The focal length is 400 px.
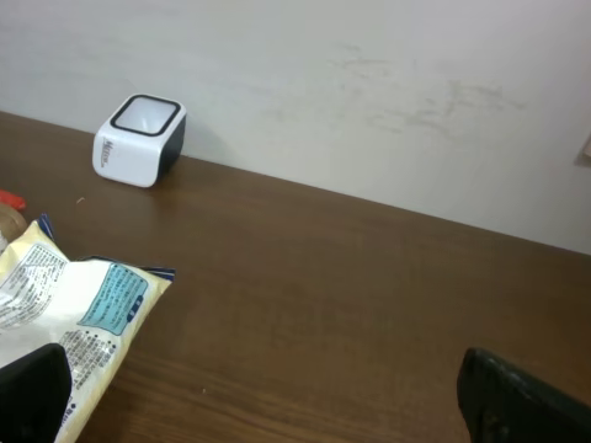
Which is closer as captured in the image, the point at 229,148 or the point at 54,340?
the point at 54,340

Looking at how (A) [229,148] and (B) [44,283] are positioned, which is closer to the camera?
(B) [44,283]

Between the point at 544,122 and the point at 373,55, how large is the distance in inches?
9.89

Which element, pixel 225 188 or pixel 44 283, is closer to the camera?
pixel 44 283

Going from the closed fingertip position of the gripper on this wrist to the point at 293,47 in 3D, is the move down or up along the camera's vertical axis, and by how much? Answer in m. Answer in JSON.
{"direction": "up", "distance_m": 0.277}

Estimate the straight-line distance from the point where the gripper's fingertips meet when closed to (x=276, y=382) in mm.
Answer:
224

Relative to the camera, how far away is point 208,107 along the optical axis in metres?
0.604

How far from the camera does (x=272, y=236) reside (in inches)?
19.05

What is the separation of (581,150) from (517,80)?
13.9cm

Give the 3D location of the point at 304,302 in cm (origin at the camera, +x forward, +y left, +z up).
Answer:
(39.1, -0.8, -7.8)

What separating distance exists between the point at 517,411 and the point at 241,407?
232mm

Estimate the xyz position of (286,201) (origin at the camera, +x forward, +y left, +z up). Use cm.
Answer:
(57.7, 1.5, 2.9)

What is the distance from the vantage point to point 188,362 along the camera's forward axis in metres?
0.296

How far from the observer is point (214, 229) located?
467mm

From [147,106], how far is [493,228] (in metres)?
0.554

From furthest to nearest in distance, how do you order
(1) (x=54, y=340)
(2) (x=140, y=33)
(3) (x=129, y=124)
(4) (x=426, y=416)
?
(2) (x=140, y=33) > (3) (x=129, y=124) > (4) (x=426, y=416) > (1) (x=54, y=340)

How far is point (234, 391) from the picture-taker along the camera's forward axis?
0.284 m

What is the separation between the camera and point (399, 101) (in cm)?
57.5

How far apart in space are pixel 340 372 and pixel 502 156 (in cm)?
43.4

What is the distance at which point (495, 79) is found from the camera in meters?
0.552

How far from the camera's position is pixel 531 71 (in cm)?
54.4

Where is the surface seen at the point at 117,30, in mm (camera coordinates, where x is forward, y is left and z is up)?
(565, 263, 283)

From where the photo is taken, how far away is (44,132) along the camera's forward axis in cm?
59.6

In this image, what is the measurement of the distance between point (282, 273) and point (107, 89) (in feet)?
1.406

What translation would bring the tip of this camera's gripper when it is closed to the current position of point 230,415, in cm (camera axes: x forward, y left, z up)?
(17.3, 3.6, -9.7)

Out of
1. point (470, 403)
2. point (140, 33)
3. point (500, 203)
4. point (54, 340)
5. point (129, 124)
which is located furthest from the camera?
point (500, 203)

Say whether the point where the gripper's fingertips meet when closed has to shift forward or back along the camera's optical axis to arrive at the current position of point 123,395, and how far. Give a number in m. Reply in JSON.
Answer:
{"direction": "forward", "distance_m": 0.165}
